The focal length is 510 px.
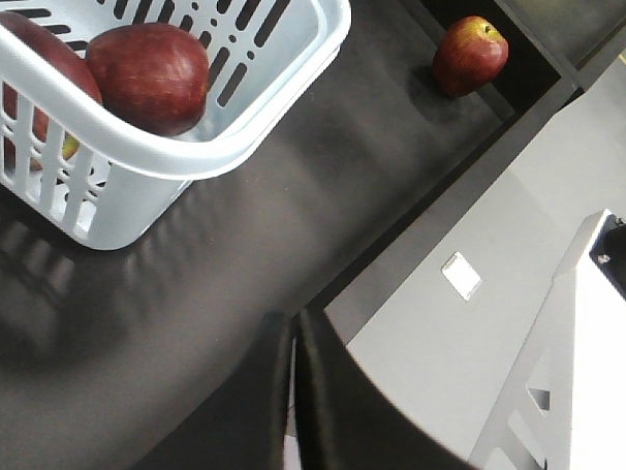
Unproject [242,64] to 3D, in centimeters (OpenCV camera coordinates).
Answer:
(-5.3, -12.9, 38.1)

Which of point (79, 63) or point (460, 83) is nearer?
point (79, 63)

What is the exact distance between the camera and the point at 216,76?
385 mm

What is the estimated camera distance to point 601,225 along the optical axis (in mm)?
469

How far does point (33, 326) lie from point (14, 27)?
6.42 inches

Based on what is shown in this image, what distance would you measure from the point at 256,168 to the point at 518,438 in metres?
0.333

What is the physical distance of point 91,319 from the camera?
299mm

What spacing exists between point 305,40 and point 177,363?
0.712ft

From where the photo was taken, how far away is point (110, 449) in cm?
27.3

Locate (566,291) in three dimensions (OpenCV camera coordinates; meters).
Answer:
(0.222, 0.049, 0.458)

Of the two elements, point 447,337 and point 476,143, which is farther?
point 447,337

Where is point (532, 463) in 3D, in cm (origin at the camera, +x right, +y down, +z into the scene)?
(18.7, 19.4, 45.0)

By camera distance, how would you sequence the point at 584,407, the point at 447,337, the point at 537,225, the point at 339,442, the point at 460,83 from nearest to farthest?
1. the point at 339,442
2. the point at 584,407
3. the point at 460,83
4. the point at 447,337
5. the point at 537,225

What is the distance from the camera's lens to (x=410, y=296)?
156.3 centimetres

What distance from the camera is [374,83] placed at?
55.2 centimetres

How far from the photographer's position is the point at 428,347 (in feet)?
4.951

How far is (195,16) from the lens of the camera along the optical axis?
14.03 inches

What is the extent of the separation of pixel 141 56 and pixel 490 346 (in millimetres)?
1572

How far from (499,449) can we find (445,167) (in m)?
0.275

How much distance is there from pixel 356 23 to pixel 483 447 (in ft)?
1.516

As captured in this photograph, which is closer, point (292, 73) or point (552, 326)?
point (292, 73)

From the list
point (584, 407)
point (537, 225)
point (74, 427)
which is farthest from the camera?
point (537, 225)

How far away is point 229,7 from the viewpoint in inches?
13.71
